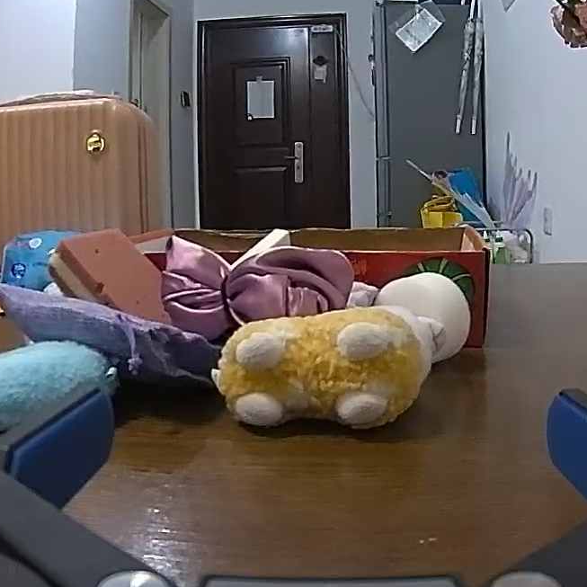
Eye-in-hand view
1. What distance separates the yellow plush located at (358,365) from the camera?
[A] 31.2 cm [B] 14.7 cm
A
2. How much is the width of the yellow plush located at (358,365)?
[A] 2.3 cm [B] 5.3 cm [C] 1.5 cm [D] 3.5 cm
B
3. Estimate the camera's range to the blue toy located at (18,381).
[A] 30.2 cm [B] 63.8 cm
A
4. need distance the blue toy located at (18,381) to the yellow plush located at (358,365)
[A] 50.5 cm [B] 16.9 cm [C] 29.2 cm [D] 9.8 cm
B
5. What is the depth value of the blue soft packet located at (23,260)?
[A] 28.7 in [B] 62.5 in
A
